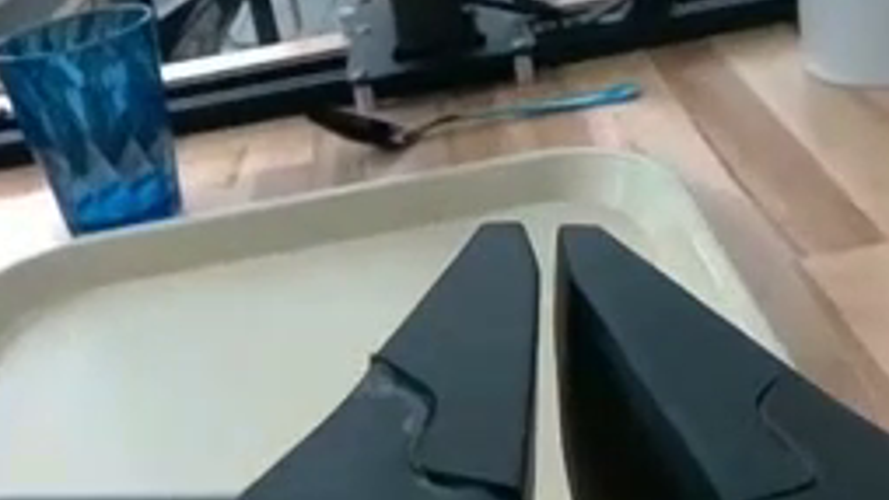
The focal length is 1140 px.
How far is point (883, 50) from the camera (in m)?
0.623
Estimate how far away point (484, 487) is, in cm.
6.1
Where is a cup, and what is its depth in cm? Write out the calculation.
Position in the image: (82, 64)
Endpoints: (26, 135), (163, 105)
Size in pixels = √((163 − 26)² + (135 − 105)²) = 140 px
True size ≈ 7.1 cm
Depth = focal length × true size ÷ size in pixels = 1140 × 7.1 ÷ 140 = 57.8 cm
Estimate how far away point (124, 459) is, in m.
0.427
